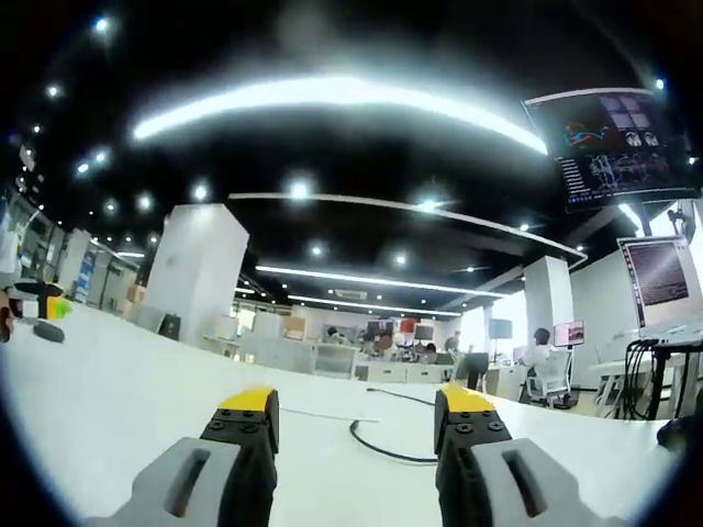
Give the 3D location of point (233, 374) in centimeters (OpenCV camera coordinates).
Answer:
(-39.4, 31.3, 64.0)

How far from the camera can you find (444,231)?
3.609m

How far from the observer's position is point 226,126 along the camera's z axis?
1938mm

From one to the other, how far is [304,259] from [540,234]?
5.015 metres

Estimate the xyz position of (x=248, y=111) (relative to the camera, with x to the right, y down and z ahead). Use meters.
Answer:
(-1.102, -1.754, 1.775)

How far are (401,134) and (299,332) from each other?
2777 millimetres

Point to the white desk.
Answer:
[132,406]

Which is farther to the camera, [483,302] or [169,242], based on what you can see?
[483,302]

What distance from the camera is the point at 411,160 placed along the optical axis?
2.351 m

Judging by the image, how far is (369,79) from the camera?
143.7cm

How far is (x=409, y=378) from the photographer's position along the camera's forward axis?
2.231m

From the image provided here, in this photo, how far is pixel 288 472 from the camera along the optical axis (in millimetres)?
188

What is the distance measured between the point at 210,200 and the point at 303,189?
5.136ft

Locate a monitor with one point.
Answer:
[658, 301]

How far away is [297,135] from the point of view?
2.149 meters

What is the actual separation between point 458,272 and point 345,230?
3.015 metres

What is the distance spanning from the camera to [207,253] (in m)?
2.592

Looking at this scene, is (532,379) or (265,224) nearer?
(532,379)

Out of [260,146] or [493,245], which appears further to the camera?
[493,245]
